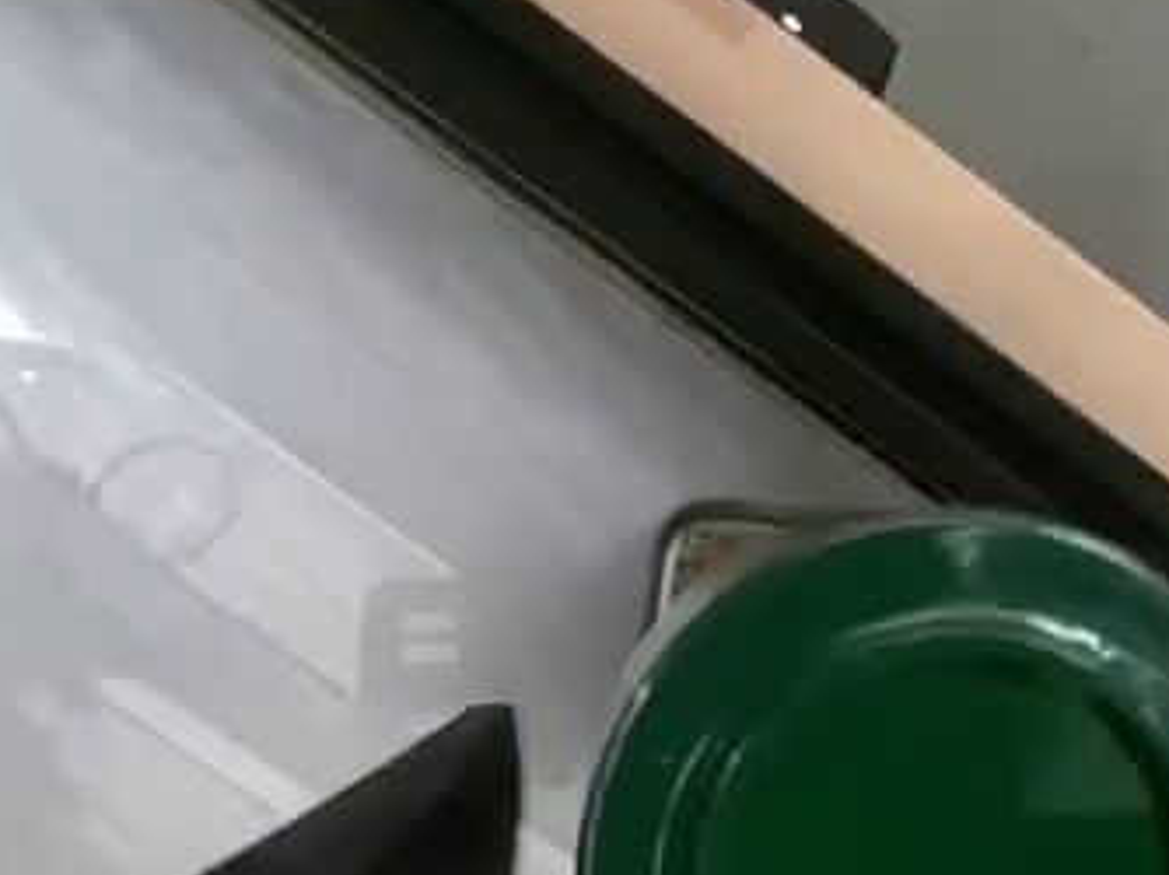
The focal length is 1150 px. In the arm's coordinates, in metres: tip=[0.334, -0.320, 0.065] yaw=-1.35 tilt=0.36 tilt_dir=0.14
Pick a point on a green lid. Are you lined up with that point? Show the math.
Green lid: at (943, 838)
Spot straight below the gripper: (816, 751)
Error right in the image ≈ 0.003 m
Error up in the image ≈ 0.002 m
Image right, in the arm's axes = (cos(yaw), sin(yaw)) = (cos(-1.35), sin(-1.35)) = (0.219, -0.976)
Image up, in the arm's axes = (-sin(yaw), cos(yaw)) = (0.976, 0.219)
Move = error right × image right + error up × image up = 0.003 × (0.219, -0.976) + 0.002 × (0.976, 0.219) = (0.003, -0.002) m
New position = tip + move = (0.334, -0.320) + (0.003, -0.002) = (0.337, -0.322) m
Distance to move = √(0.003² + (-0.002)²) = 0.004 m
Lined up (within 0.02 m)? 0.004 < 0.02, so yes
